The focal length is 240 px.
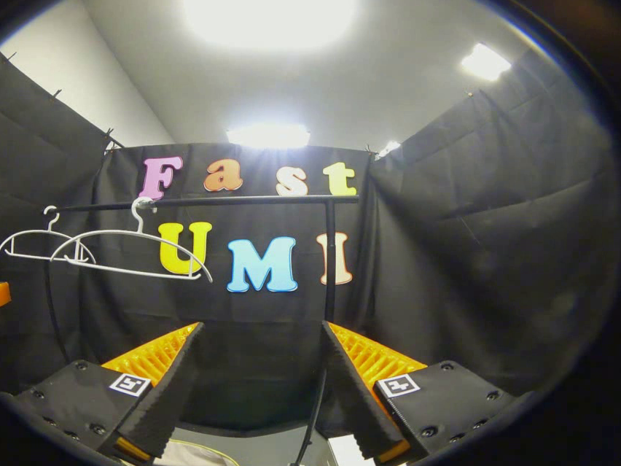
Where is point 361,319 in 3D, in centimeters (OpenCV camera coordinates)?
(26.7, 47.2, 105.8)

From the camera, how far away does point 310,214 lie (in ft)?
4.090

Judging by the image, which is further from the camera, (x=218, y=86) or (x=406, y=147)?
(x=218, y=86)

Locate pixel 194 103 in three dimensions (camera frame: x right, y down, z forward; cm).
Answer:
(-135.3, -185.7, 222.0)

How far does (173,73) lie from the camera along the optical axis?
5.426 feet

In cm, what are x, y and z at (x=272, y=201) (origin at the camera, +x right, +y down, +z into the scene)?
(-7.4, -7.0, 45.1)

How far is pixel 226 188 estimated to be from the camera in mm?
1237

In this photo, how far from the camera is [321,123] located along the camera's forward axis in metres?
2.796

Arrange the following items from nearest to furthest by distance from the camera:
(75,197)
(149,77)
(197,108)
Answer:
(75,197) → (149,77) → (197,108)

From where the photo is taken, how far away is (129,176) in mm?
1086

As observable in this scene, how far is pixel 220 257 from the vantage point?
1095mm

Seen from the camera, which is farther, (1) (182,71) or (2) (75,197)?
(1) (182,71)

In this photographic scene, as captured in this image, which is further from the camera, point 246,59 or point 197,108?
point 197,108

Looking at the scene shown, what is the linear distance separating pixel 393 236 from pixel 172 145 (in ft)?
4.846

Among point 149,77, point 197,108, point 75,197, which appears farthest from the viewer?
point 197,108

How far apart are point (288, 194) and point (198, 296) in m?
0.779

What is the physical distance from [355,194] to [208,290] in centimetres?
98.6

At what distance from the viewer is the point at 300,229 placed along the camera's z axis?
1208mm

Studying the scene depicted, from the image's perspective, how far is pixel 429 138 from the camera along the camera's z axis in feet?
3.189

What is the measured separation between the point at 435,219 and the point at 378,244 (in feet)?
1.141

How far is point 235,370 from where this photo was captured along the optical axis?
906 mm

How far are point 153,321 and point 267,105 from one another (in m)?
2.771

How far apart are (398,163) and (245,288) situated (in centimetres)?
108.6
